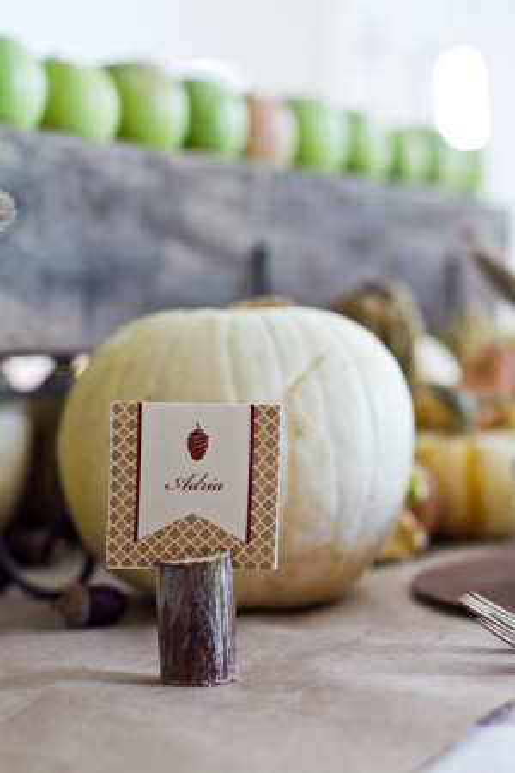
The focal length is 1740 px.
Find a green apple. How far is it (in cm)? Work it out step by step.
Pixel: (151, 105)
Edge pixels: (126, 64), (177, 146)
Size in pixels = √((177 - 126)² + (146 - 64)²) = 97 px
Real size ≈ 6.6 cm
Distance from the camera = focal length × real size / size in pixels = 1740 × 6.6 / 97 = 118.4 cm
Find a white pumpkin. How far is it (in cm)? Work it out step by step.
Pixel: (316, 432)
Edge pixels: (90, 366), (405, 483)
Size in pixels = √((405 - 90)² + (483 - 366)²) = 336 px
Real size ≈ 17.8 cm
Distance from the camera = focal length × real size / size in pixels = 1740 × 17.8 / 336 = 92.2 cm
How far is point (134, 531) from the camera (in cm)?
77.8
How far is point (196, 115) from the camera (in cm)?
123.0
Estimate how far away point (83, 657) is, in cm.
82.6
